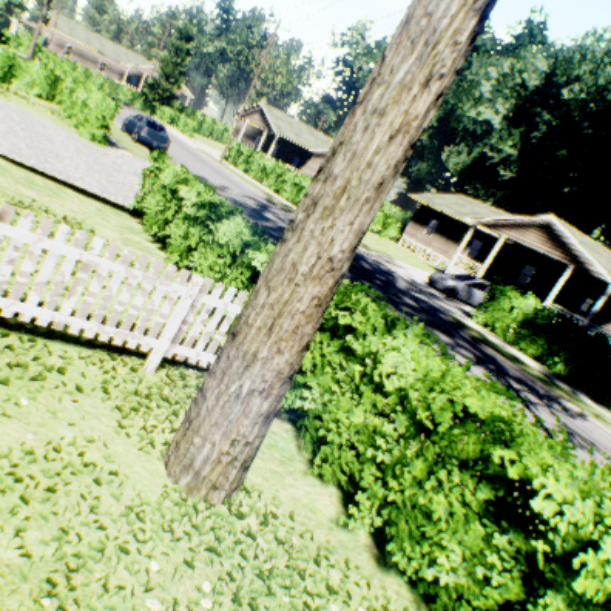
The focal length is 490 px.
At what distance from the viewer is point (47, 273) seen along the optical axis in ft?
16.9

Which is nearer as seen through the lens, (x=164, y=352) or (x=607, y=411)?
(x=164, y=352)

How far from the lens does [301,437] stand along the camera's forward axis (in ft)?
22.7

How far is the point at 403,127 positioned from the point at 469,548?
3.66 meters

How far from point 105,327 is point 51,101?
90.7ft

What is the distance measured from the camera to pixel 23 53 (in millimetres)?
57761

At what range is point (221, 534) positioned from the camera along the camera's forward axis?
449 cm

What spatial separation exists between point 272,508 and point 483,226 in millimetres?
34872

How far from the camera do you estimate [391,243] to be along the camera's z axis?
47215mm

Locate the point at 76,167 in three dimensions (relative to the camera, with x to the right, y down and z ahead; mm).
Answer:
(-7147, -4297, 14471)

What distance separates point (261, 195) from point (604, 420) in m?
23.4

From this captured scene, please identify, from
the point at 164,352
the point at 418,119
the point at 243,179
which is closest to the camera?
the point at 418,119

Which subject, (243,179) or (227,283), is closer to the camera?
(227,283)

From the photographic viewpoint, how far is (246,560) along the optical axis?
4.43 metres

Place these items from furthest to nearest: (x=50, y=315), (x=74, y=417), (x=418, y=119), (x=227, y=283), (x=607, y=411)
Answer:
(x=607, y=411), (x=227, y=283), (x=50, y=315), (x=74, y=417), (x=418, y=119)

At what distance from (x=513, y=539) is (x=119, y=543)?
10.6ft

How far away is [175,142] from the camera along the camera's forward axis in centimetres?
4105

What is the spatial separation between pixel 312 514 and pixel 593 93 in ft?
179

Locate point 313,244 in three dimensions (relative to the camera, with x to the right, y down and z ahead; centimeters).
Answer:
(4, -52, 417)

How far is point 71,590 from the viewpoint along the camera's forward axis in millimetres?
3262

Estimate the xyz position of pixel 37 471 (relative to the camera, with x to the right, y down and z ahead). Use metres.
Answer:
(-2.30, 1.42, 3.98)

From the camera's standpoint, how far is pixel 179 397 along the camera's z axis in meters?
6.20
